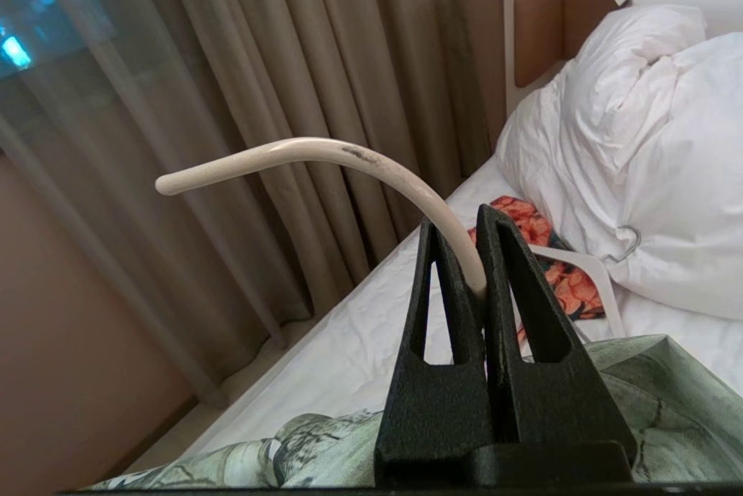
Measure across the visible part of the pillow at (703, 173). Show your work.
Real size ≈ 58.9 cm
Opposite edges: (675, 306), (733, 33)
Size in the image = √((733 − 675)² + (306 − 33)²) = 279 px
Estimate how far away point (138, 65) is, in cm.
133.5
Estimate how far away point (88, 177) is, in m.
1.323
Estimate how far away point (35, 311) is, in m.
1.284
